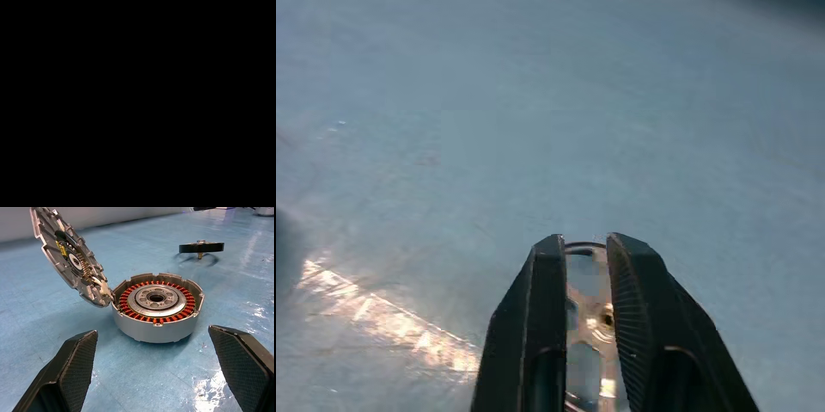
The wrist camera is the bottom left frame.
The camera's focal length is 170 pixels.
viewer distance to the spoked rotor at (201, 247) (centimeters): 30
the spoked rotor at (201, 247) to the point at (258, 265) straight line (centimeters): 10
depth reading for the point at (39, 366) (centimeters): 14
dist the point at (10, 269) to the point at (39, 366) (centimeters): 24
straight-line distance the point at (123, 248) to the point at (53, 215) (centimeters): 23
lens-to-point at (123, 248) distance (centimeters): 37
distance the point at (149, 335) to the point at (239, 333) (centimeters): 8
